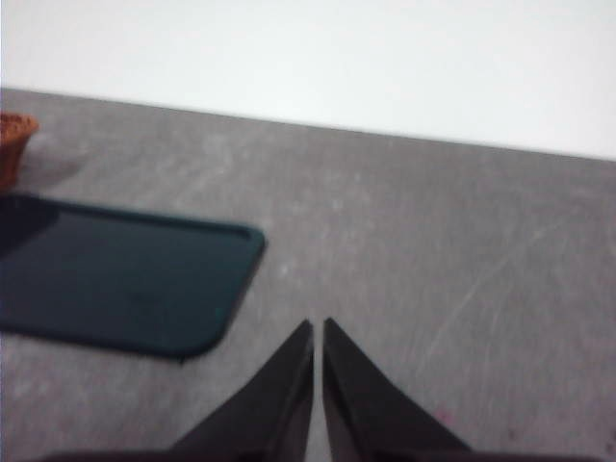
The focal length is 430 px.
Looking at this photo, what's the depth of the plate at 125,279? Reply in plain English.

It's 0.326 metres away.

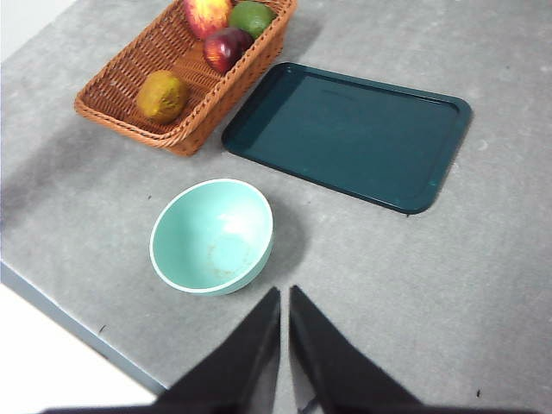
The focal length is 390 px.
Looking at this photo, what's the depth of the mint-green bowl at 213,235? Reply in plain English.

It's 0.422 metres away.

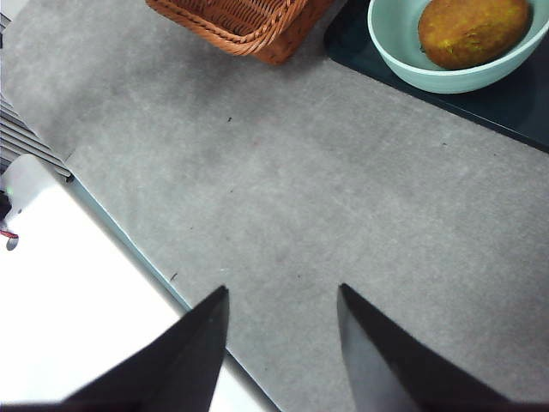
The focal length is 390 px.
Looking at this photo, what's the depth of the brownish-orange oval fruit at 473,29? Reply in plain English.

It's 0.261 metres away.

